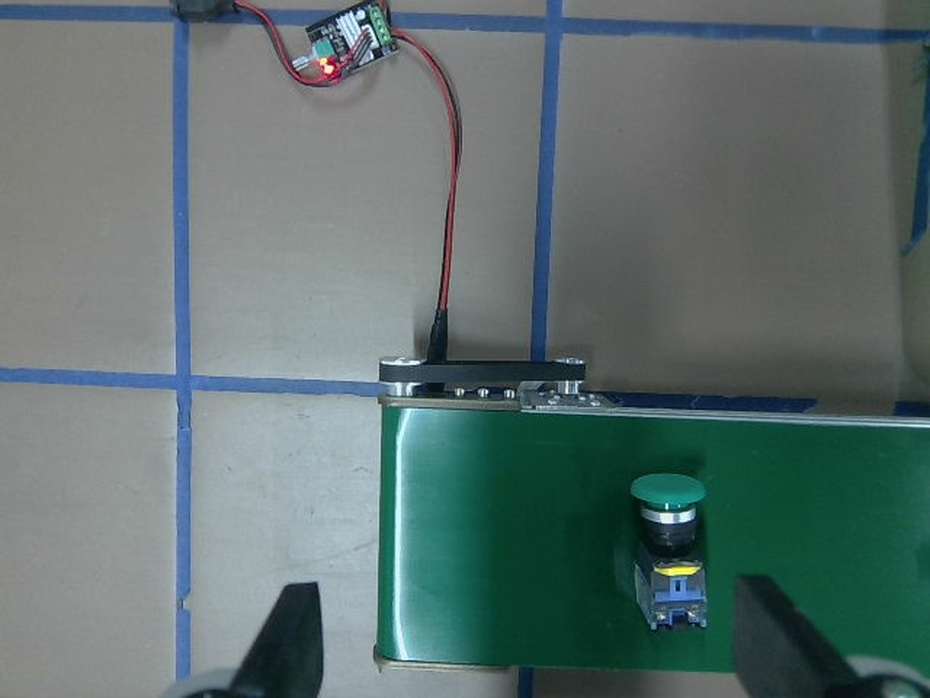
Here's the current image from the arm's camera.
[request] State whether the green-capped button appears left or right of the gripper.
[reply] right
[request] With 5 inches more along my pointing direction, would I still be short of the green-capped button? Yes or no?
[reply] yes
